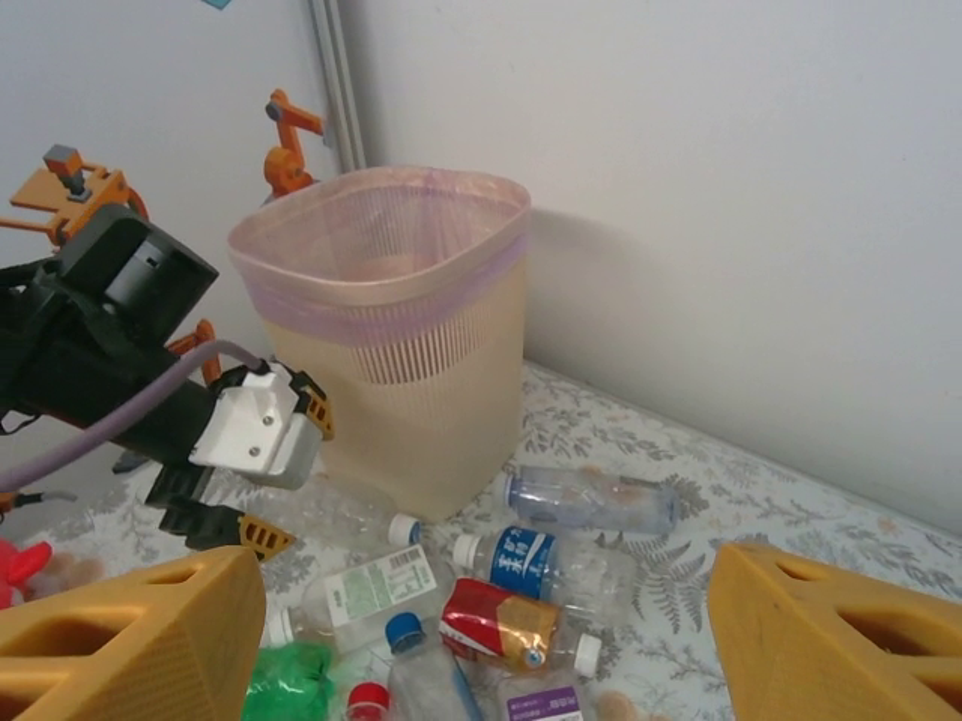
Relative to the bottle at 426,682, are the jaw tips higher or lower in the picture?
In the picture, the jaw tips appear higher than the bottle at 426,682.
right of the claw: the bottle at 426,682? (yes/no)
No
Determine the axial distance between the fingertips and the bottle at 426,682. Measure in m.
0.239 m in the pointing direction.
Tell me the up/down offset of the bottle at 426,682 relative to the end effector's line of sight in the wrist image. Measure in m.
Shift 0.368 m down to line up.
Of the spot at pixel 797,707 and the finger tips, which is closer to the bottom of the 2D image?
The spot at pixel 797,707 is nearer the bottom of the 2D image than the finger tips.
